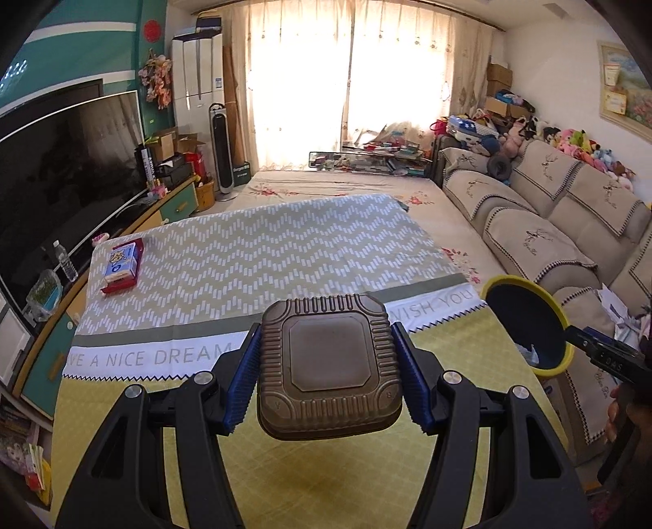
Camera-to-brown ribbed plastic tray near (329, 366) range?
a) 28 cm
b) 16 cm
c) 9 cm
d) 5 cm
c
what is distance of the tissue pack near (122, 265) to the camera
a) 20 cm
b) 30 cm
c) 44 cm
b
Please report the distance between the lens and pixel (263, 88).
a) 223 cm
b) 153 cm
a
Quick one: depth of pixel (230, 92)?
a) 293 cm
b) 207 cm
b
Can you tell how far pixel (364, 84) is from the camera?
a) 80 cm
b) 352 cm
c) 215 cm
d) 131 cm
c
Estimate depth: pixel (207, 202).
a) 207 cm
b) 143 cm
a
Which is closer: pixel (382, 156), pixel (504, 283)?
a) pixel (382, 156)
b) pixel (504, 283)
b
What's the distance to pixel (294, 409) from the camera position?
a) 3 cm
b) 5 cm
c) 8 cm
c
